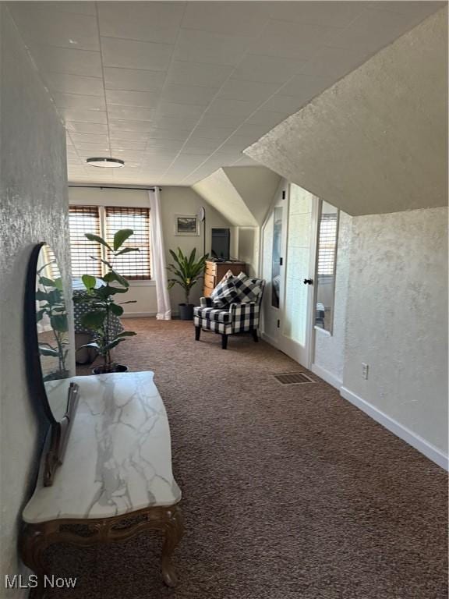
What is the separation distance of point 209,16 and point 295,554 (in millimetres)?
2205

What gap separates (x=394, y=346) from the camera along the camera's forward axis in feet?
9.26

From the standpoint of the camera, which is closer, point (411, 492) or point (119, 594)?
point (119, 594)

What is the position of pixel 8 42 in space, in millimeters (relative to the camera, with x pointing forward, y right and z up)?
(1390, -759, 905)

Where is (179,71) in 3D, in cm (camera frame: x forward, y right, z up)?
(189, -21, 109)

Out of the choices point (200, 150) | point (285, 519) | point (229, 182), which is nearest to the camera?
point (285, 519)

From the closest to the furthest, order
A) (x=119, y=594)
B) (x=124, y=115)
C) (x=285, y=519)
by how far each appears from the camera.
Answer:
(x=119, y=594) < (x=285, y=519) < (x=124, y=115)

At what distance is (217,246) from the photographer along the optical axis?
6746 millimetres

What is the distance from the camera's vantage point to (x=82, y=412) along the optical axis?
207 cm

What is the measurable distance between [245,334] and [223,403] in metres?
2.37

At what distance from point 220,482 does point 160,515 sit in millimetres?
870

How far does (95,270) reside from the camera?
6391 millimetres

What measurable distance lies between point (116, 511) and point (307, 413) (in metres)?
2.05

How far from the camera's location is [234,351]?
4828 mm

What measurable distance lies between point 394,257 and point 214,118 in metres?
1.58

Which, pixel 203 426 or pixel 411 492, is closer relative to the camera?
pixel 411 492

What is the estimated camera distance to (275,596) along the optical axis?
1557 millimetres

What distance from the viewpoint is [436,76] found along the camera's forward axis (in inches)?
63.2

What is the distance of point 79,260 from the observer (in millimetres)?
6273

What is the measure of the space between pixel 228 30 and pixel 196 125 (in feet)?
4.51

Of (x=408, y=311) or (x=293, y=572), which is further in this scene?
(x=408, y=311)

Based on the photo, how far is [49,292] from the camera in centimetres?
187

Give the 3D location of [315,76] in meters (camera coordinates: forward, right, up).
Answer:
(1.92, 0.44, 1.09)
